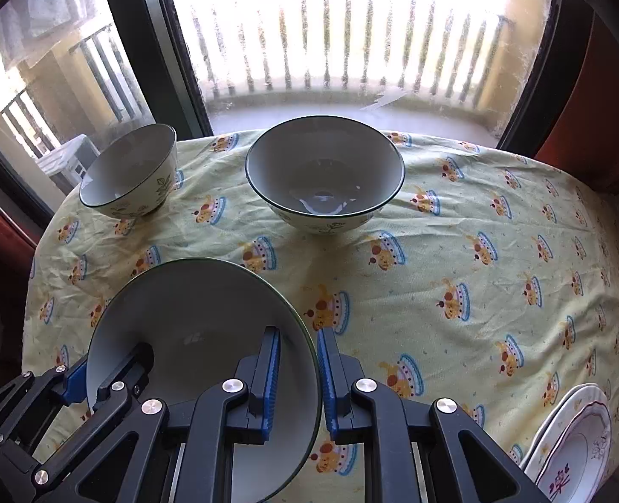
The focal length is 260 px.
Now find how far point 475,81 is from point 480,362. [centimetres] Between point 480,362 and point 475,81, the distance is 54.1 cm.
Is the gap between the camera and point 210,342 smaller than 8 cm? nope
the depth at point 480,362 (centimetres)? The z-distance from the camera to point 480,362 is 17.9 cm.
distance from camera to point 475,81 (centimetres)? In camera coordinates, point 475,81 has a depth of 38.4 cm.
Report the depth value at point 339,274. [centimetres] The picture puts point 339,274 at a depth of 22.1 cm.
